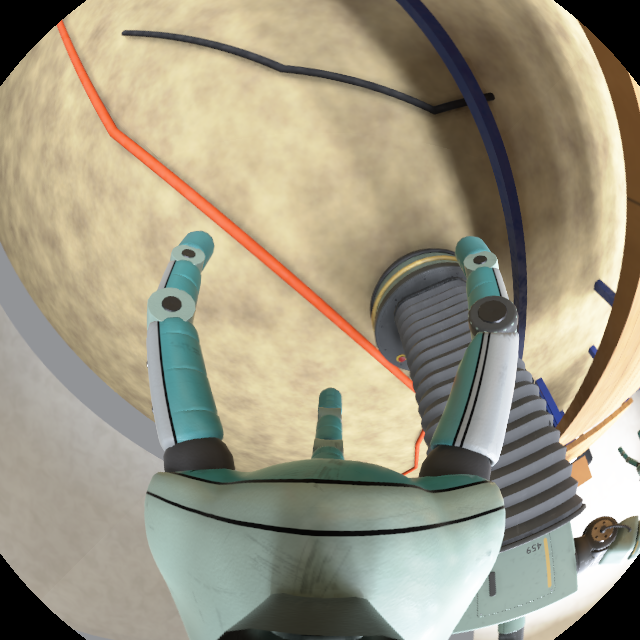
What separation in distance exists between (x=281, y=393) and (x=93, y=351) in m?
2.04

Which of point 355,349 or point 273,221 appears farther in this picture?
point 355,349

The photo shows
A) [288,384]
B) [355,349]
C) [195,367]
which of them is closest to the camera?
[195,367]

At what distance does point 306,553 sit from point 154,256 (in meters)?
1.37

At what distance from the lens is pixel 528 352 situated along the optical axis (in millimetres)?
1268

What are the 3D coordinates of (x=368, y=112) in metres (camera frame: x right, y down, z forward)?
(0.174, -0.744, 0.615)

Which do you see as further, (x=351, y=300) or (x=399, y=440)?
(x=399, y=440)

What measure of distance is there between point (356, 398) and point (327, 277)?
0.96m

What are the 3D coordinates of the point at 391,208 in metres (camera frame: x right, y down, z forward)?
(0.282, -0.440, 0.842)

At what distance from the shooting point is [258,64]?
0.49 m

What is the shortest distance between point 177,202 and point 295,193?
54.6 cm

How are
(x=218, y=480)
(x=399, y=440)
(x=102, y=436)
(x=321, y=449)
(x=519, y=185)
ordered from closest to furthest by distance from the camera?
(x=218, y=480)
(x=321, y=449)
(x=519, y=185)
(x=399, y=440)
(x=102, y=436)

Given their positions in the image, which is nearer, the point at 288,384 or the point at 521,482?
the point at 521,482

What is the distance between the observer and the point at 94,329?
1428 millimetres

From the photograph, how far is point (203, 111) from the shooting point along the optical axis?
60.5cm

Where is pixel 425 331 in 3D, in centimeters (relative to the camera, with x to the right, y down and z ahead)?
(30.4, 3.3, 64.2)

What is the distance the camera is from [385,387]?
152.2 centimetres

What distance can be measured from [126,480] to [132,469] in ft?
1.02

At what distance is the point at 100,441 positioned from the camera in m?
2.91

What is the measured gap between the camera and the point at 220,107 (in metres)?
0.60

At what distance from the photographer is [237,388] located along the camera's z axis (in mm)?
1647

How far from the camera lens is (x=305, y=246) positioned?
0.97m

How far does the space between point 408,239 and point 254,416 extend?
179.4 centimetres
